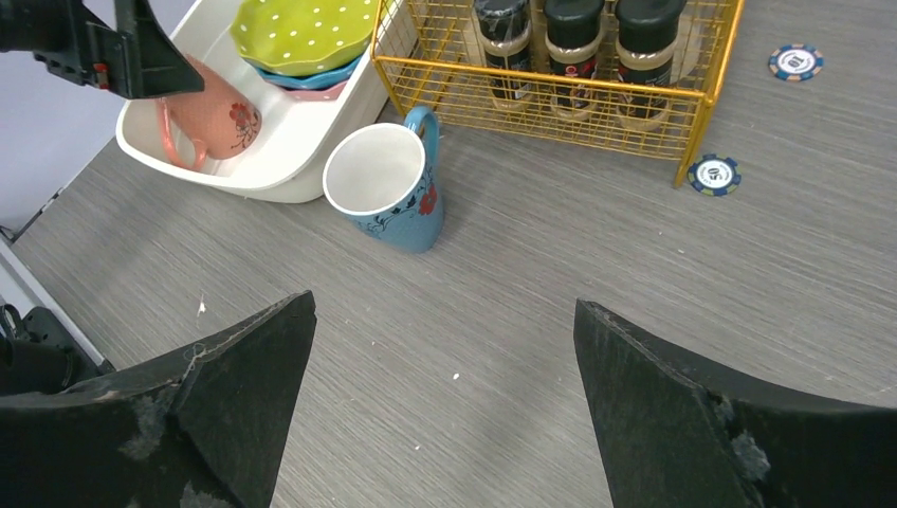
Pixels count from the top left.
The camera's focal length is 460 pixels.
To make more packing room between the gripper and the dark bottle at [574, 34], which direction should the dark bottle at [574, 34] be pushed, as seen from the camera, right or left?
A. left
B. right
B
Which way, right or left, should a helper shove the mug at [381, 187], as seen by the camera, so the gap between it and the gripper shrinks?
A. right
B. left
A
